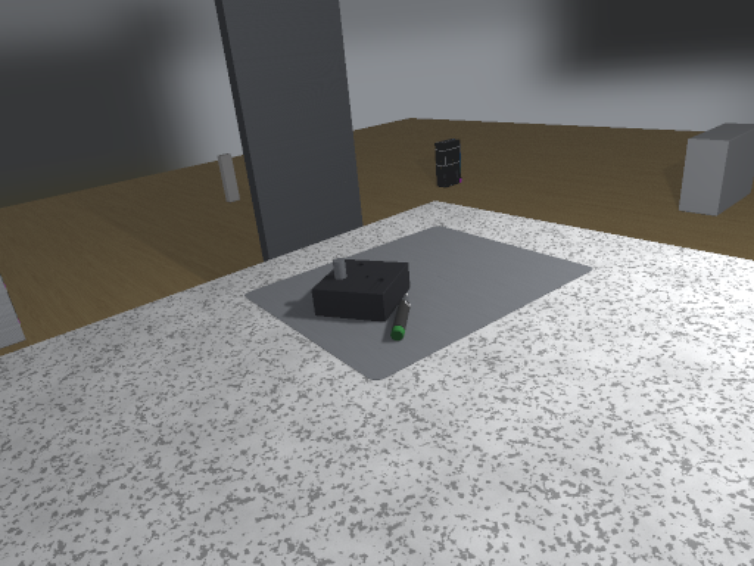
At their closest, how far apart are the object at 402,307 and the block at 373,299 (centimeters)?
0.6
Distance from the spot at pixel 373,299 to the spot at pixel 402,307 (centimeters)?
3.4
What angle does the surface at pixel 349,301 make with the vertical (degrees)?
0
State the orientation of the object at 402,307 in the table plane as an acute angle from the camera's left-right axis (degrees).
81
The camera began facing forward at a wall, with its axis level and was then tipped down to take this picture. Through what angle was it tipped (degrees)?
24
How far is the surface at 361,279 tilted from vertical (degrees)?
90
